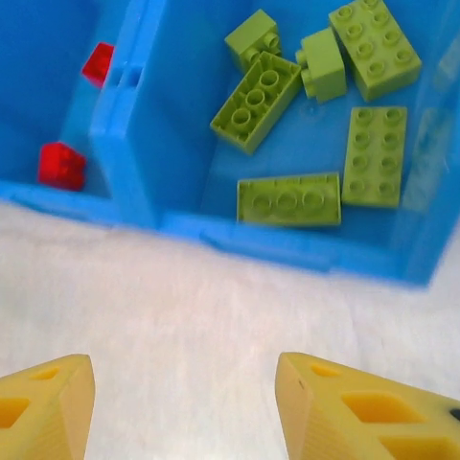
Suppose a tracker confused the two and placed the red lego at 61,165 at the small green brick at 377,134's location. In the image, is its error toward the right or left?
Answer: right
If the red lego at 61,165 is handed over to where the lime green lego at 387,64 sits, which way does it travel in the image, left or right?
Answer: right
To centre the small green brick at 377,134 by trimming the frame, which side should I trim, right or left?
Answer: left
